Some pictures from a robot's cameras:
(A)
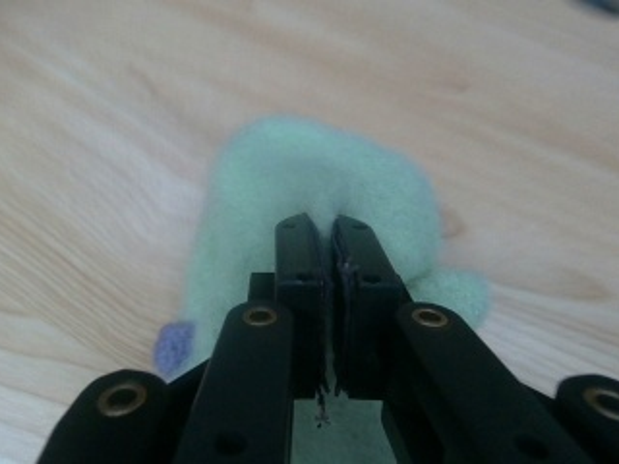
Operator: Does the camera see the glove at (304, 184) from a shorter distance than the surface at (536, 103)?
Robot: yes
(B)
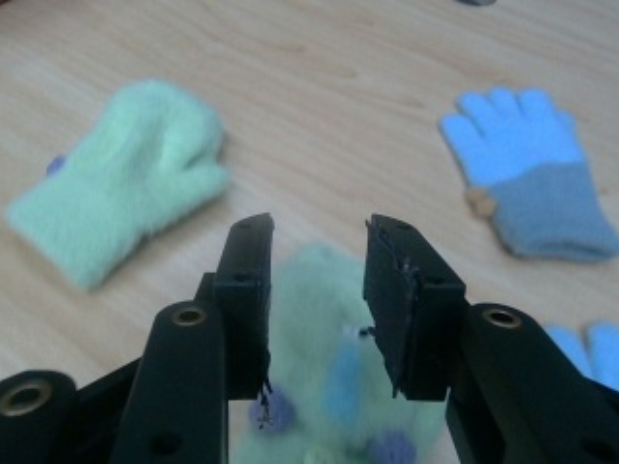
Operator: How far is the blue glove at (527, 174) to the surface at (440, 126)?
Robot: Estimated: 5.9 centimeters.
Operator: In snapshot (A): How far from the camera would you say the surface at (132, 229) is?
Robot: Estimated at 13.4 centimeters.
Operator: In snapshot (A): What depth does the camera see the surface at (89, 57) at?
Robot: That's 16.2 centimeters.
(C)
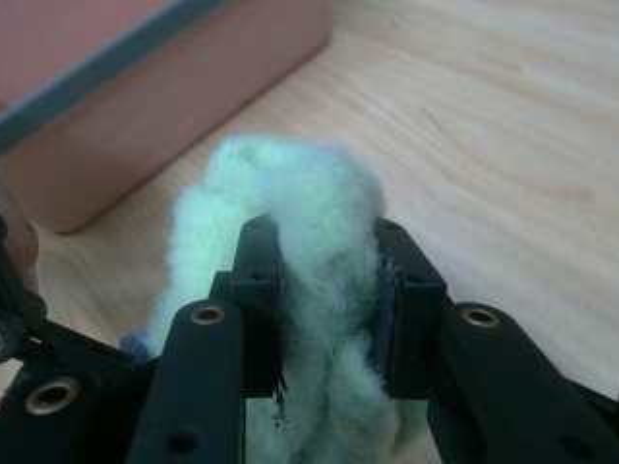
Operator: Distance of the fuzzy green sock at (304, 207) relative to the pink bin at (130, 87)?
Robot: 17.7 centimeters
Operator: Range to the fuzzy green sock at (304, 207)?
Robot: The fuzzy green sock at (304, 207) sits about 8.4 centimeters away.
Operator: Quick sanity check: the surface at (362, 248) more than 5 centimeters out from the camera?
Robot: yes
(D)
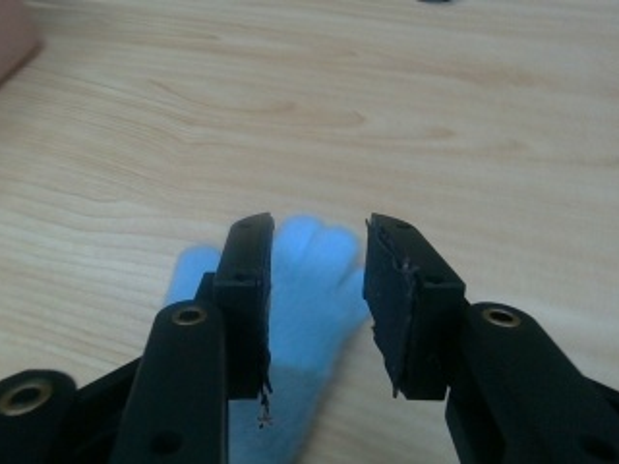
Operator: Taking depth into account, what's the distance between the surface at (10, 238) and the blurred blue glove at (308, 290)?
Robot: roughly 14.9 centimeters
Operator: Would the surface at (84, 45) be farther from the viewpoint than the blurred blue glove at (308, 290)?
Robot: yes
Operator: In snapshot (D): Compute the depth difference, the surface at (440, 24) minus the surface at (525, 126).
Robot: Around 6.2 centimeters deeper.
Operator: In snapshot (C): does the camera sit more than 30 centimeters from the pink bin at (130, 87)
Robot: no
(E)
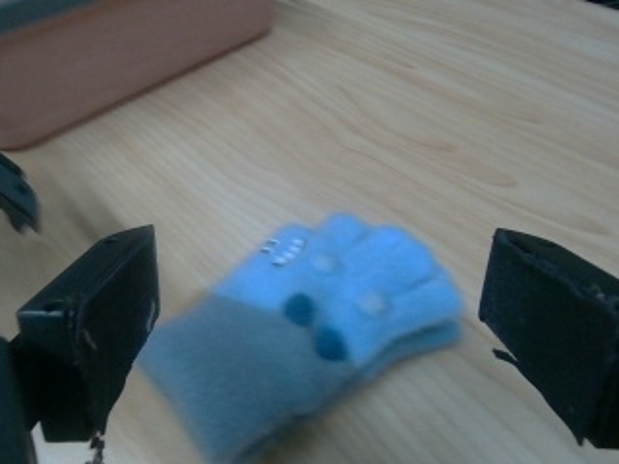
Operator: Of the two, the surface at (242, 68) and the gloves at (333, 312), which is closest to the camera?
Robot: The gloves at (333, 312) is closest.
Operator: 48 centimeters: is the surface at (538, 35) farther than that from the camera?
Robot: no
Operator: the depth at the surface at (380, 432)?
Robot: Looks like 16.7 centimeters.
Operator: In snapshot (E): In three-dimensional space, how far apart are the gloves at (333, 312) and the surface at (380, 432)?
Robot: Close to 5.0 centimeters.
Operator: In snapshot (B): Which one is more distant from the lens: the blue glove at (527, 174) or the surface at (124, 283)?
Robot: The blue glove at (527, 174) is farther.
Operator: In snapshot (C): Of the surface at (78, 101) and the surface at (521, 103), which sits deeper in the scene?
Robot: Looks like the surface at (521, 103).
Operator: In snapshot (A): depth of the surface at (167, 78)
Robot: Its depth is about 16.2 centimeters.
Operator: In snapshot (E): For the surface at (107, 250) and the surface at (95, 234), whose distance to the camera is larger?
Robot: The farther one is the surface at (95, 234).
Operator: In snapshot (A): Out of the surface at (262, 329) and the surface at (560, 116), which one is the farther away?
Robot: The surface at (560, 116) is more distant.
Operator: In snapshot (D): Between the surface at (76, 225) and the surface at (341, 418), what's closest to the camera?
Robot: Pretty sure it's the surface at (341, 418).
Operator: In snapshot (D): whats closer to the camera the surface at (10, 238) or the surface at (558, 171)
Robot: The surface at (10, 238) is the nearer one.
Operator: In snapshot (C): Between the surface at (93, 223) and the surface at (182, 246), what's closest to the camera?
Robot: The surface at (182, 246) is the nearer one.
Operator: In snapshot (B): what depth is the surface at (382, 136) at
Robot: The surface at (382, 136) sits about 25.9 centimeters away.
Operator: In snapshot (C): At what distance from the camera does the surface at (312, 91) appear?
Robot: The depth is 28.3 centimeters.
